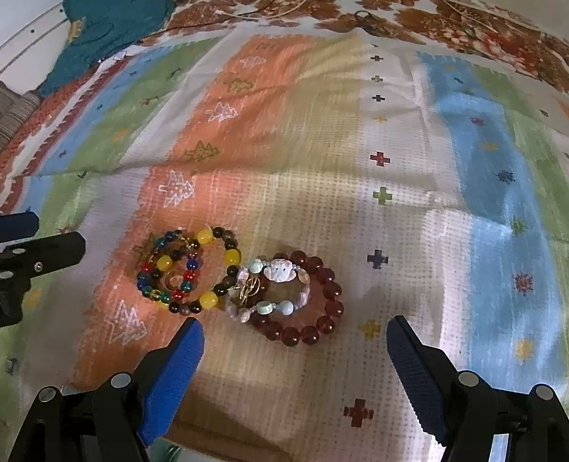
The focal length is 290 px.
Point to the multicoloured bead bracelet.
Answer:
(169,271)

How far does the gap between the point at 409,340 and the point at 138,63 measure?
67.4 cm

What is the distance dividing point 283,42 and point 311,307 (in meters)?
0.46

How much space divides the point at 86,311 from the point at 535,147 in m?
0.56

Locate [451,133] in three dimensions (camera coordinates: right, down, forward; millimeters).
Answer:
(193, -118, 284)

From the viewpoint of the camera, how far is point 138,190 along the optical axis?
10.70 inches

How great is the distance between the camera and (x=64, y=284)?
0.726 ft

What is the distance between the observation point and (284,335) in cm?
19.0

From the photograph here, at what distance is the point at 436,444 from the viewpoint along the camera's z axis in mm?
130

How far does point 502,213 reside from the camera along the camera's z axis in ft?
0.71

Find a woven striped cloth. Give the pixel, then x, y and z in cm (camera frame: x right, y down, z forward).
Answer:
(394, 234), at (8.8, 0.2, 22.0)

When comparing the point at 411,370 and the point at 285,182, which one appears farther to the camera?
the point at 285,182

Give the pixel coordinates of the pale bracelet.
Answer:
(274,290)

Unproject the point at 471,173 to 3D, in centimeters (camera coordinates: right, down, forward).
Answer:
(19.2, -6.3, 25.1)

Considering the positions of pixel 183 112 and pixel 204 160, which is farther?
pixel 183 112

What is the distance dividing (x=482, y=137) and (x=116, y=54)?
798mm

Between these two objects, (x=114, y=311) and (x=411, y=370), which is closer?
(x=411, y=370)

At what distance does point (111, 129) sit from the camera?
0.35m

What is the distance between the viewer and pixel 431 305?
0.19 meters

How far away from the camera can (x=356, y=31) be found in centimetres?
44.7
